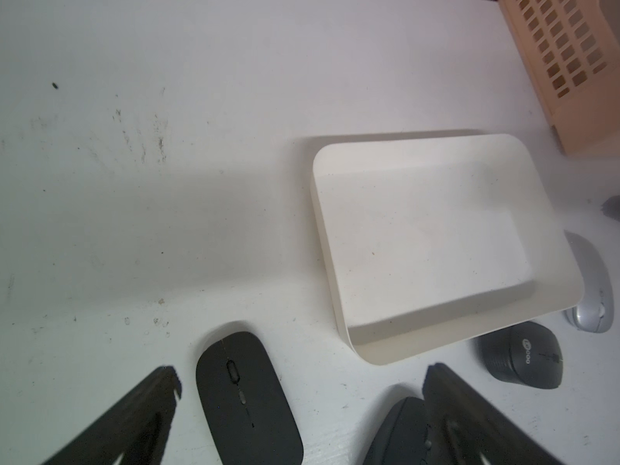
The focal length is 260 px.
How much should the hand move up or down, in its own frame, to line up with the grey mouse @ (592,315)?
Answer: 12.8 cm down.
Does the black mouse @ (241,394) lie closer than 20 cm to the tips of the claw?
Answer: Yes.
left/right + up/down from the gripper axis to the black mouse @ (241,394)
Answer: 4.7 cm to the left and 10.4 cm down.
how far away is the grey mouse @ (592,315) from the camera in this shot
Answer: Around 29.7 cm.
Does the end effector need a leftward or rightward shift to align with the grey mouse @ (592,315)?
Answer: Right.
